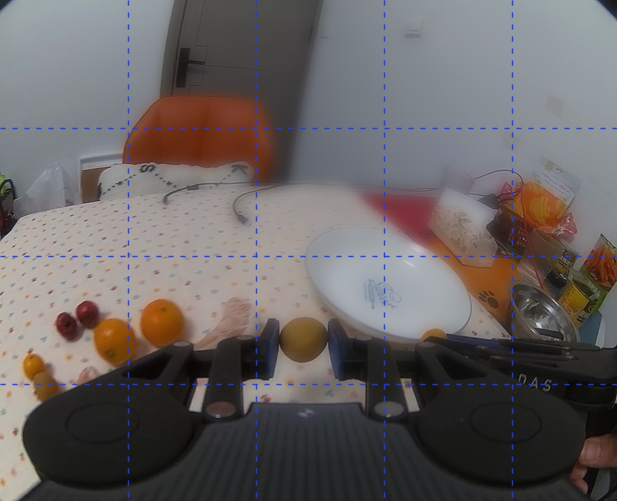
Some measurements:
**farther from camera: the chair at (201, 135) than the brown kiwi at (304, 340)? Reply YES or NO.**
YES

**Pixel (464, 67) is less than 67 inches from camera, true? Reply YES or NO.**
YES

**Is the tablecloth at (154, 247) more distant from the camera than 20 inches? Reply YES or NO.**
NO

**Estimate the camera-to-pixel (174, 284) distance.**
Approximately 12 inches.

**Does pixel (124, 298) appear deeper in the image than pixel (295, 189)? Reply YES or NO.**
NO

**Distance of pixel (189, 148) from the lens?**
Looks like 32 inches.

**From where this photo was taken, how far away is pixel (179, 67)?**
Looks like 47 inches.

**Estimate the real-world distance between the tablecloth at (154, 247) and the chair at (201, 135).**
About 24 inches apart.

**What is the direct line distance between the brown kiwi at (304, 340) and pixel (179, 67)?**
Looks like 65 inches.

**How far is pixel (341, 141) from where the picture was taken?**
Roughly 54 inches from the viewpoint.

